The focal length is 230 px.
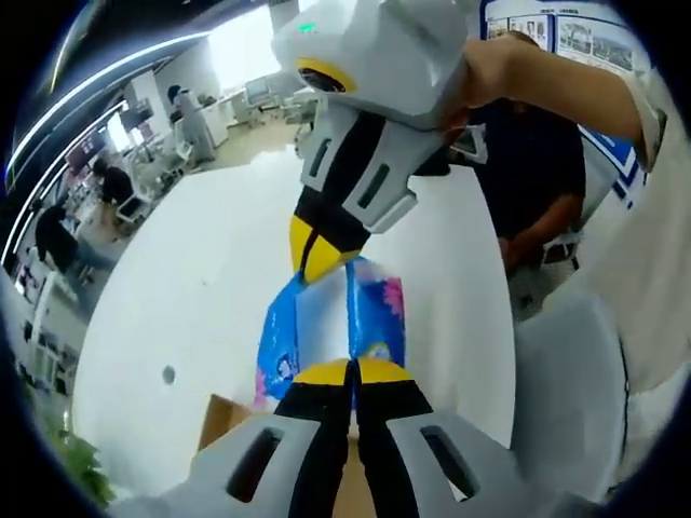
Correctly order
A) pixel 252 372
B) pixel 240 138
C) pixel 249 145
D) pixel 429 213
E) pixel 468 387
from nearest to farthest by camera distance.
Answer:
pixel 468 387
pixel 252 372
pixel 429 213
pixel 249 145
pixel 240 138

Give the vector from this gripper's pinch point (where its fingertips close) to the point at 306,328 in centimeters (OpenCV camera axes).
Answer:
(-2.8, -0.4, 1.5)

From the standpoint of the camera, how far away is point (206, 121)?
102.53 inches

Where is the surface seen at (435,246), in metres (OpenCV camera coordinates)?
(0.157, -0.020, 0.418)

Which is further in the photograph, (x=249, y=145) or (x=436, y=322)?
(x=249, y=145)

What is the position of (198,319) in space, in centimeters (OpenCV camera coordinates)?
(-30.7, 12.5, 36.2)

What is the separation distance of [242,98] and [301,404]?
4811 mm

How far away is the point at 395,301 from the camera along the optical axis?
0.158 m

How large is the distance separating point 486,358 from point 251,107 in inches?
187.94

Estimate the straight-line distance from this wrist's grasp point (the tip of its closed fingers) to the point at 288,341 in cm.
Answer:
3.9

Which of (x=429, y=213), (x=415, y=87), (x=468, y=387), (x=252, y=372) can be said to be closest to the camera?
(x=415, y=87)

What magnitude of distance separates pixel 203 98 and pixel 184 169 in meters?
1.682

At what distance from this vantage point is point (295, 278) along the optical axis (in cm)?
16.2

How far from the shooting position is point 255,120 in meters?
3.543

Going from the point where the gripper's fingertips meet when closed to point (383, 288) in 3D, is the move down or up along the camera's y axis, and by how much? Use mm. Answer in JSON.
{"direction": "up", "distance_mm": 29}

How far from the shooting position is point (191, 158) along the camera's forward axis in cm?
256.1

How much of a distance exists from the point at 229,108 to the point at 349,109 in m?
4.783

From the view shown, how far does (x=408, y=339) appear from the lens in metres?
0.317

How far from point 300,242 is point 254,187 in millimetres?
569

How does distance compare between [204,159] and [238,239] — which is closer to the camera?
[238,239]

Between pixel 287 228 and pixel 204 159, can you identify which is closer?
pixel 287 228

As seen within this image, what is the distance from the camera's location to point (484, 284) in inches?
13.99

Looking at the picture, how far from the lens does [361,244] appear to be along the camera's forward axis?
0.137 meters

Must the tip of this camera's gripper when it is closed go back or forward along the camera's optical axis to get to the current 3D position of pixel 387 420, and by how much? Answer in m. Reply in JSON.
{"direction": "back", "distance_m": 0.065}

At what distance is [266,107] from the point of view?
3518 millimetres

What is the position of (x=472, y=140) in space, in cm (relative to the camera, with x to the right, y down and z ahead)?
(83.1, -81.4, 129.1)

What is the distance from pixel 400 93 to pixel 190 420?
1.595 feet
